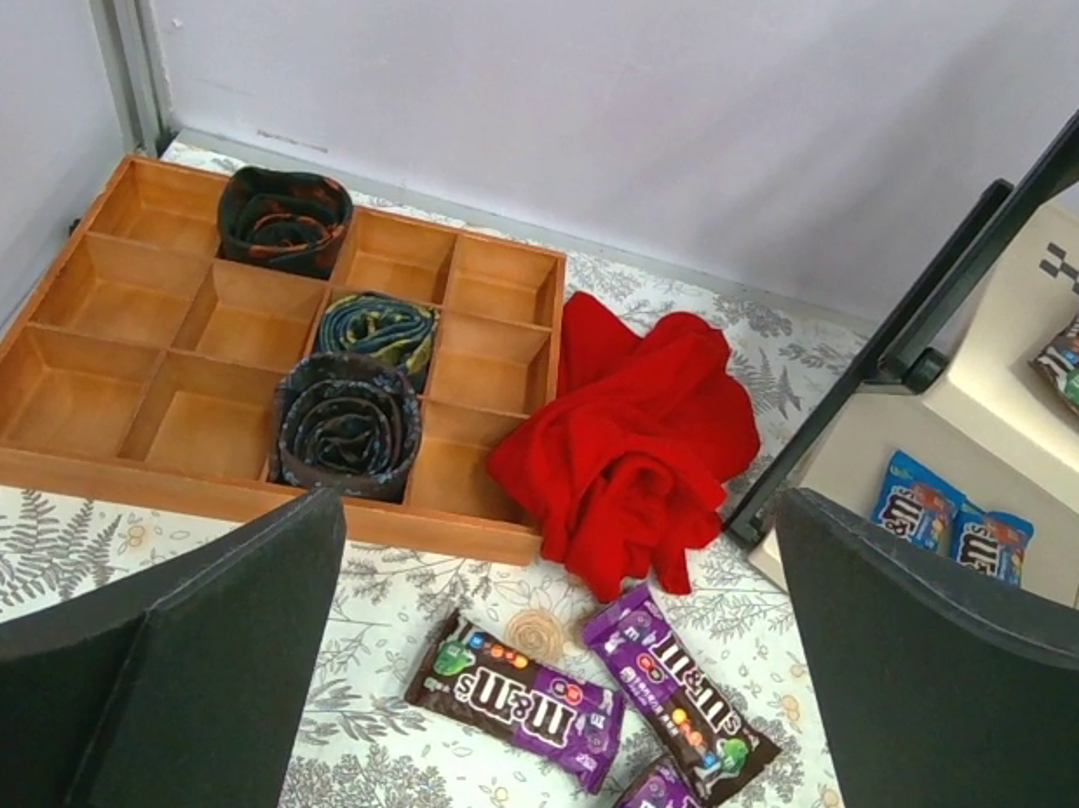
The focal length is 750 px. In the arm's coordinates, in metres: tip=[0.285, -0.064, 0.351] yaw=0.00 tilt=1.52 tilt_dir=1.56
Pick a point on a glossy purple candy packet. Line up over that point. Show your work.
Glossy purple candy packet: pixel (481, 685)
Going straight down, the gripper lands at: (403, 790)
Error right in the image ≈ 0.036 m
Error up in the image ≈ 0.055 m
Image right, in the arm's axes = (cos(yaw), sin(yaw)) = (cos(0.00), sin(0.00)) = (1.000, 0.000)
Image up, in the arm's axes = (-sin(yaw), cos(yaw)) = (0.000, 1.000)
Move = error right * image right + error up * image up = 0.036 * (1.000, 0.000) + 0.055 * (0.000, 1.000) = (0.036, 0.055) m
Goal = tip + move = (0.285, -0.064) + (0.036, 0.055) = (0.321, -0.009) m
Length of the move = sqrt(0.036^2 + 0.055^2) = 0.066 m
Lined up already (within 0.02 m)? 0.066 >= 0.02, so no
